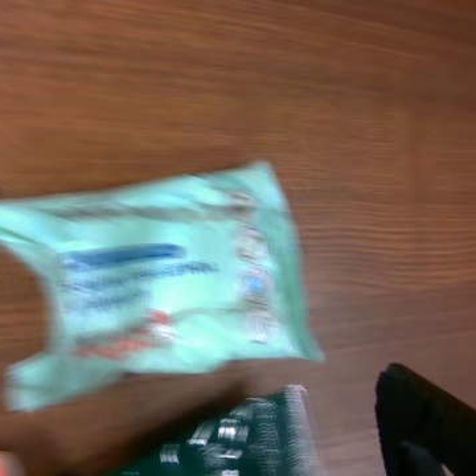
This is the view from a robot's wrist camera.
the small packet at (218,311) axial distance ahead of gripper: 6 cm
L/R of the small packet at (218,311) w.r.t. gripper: right
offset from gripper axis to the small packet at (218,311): right: 1 cm, down: 2 cm
